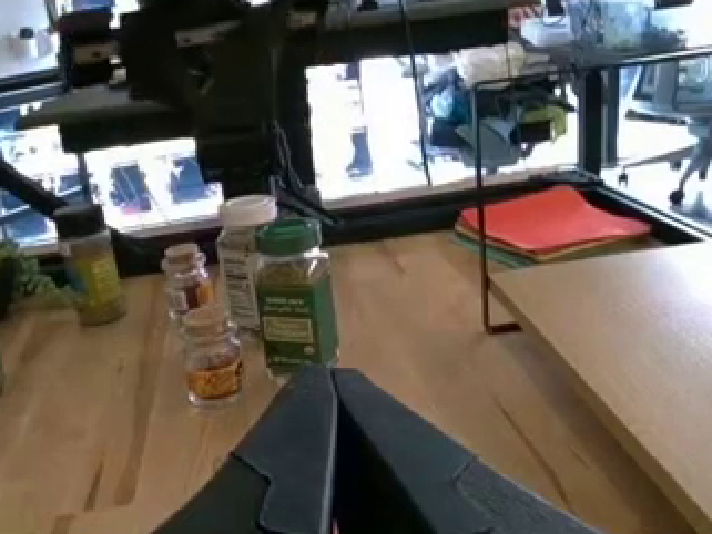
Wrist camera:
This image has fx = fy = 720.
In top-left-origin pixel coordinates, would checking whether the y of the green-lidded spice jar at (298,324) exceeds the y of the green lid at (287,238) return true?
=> yes
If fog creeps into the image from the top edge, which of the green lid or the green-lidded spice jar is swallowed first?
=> the green lid
